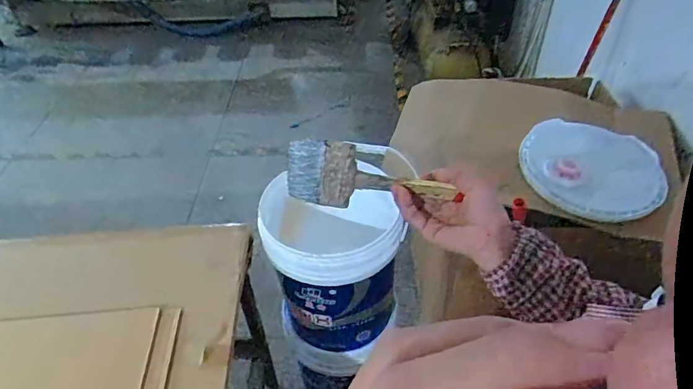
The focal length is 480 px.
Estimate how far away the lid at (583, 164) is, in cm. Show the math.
Opposite edges: (517, 152), (668, 192)
True span ~ 33.9 cm
Span in the image = sqrt((668 - 517)**2 + (192 - 152)**2) = 156 px
Distance = focal length * true span / span in the image = 480 * 33.9 / 156 = 104.3 cm
